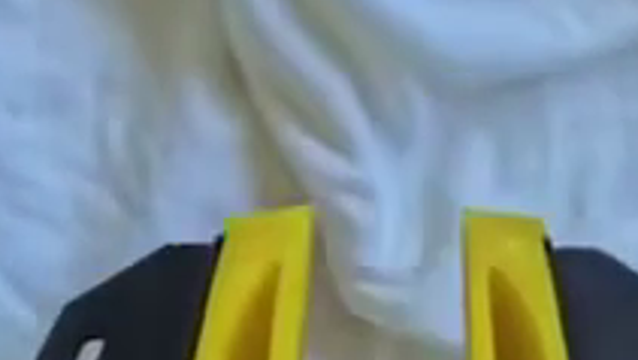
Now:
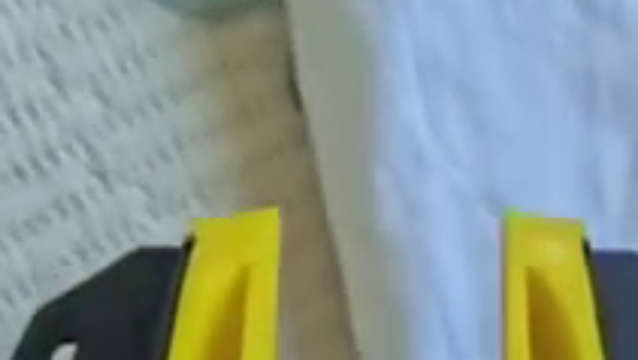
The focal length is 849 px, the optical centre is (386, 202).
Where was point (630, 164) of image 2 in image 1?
out of view
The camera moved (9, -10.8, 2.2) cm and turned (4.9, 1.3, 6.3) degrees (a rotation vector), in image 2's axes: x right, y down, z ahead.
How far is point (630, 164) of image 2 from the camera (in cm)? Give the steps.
Match in image 1: out of view, so can't triangulate
Depth ≈ 25.1 cm
